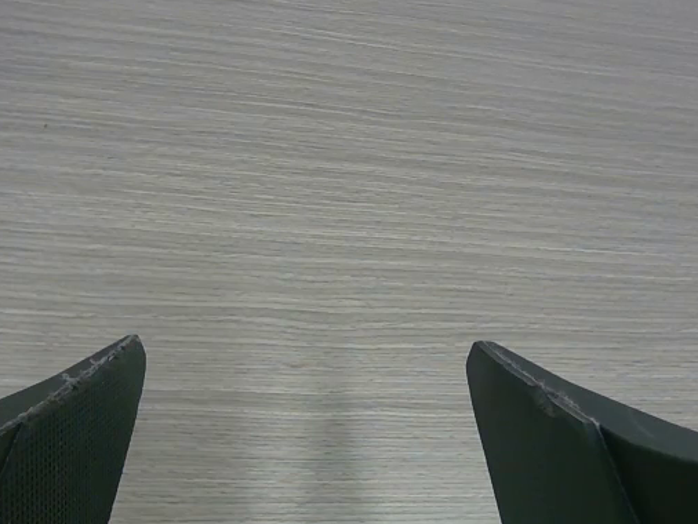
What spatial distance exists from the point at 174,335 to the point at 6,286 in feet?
0.291

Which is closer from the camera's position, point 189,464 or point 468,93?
point 189,464

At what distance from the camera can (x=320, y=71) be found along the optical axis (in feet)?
1.227

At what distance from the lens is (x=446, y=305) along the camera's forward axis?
309 mm

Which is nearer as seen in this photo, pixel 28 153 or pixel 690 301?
pixel 28 153

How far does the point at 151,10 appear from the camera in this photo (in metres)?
0.370

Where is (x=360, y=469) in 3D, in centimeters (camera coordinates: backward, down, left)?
(-25.8, 10.1, -0.6)

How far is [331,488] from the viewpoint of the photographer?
0.251 metres

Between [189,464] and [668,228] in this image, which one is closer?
[189,464]

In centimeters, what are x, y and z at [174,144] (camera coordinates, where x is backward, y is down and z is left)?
(-32.3, -7.0, 10.5)

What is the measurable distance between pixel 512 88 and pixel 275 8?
181 mm

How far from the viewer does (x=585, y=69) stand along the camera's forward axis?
0.429 metres

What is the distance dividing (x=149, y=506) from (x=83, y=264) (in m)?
0.128

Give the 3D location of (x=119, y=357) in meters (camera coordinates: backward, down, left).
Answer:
(-0.128, 0.023, 0.056)

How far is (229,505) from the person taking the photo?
0.238 m

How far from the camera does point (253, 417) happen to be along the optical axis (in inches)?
10.19

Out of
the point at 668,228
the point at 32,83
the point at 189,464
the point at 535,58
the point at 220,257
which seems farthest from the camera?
the point at 535,58

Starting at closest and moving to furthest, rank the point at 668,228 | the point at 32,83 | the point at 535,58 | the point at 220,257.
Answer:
the point at 220,257, the point at 32,83, the point at 668,228, the point at 535,58

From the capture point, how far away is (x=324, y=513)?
0.245 m

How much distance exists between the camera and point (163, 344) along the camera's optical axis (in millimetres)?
267

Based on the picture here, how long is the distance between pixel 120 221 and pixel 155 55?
0.126 meters

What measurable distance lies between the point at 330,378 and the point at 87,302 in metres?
0.130

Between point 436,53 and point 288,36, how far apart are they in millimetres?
108
